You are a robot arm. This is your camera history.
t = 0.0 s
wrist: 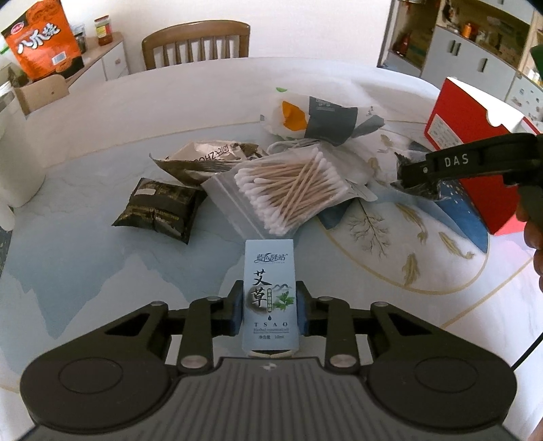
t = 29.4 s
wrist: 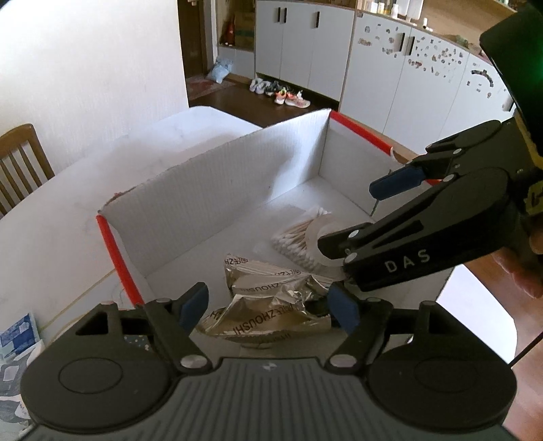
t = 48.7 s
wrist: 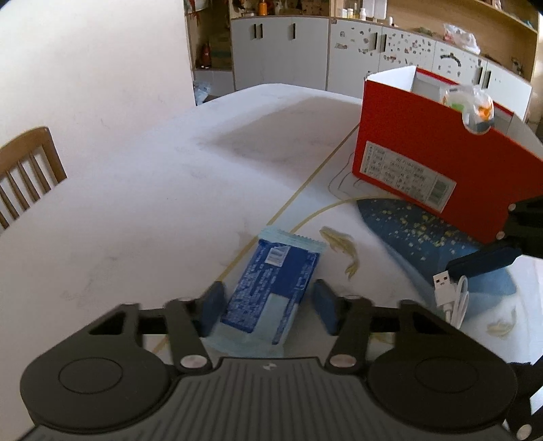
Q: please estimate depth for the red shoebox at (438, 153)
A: Around 6.9 in
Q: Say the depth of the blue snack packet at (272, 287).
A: Around 5.5 in
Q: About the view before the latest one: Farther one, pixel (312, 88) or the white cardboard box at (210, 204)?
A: Pixel (312, 88)
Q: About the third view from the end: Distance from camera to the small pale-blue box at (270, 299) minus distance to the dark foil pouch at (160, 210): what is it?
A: Around -2.0 in
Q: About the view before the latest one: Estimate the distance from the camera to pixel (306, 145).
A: Around 11.4 in
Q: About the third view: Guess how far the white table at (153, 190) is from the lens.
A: Around 9.4 in
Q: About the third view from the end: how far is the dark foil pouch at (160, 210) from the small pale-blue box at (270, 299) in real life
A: Around 4.3 in
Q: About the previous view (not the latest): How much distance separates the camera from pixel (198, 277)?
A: Around 9.4 in
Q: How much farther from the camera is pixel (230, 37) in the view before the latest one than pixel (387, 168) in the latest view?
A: 70.1 in
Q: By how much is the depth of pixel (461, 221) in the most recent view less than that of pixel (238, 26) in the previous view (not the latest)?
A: 65.4 in
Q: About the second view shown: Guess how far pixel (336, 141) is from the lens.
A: Around 11.3 in
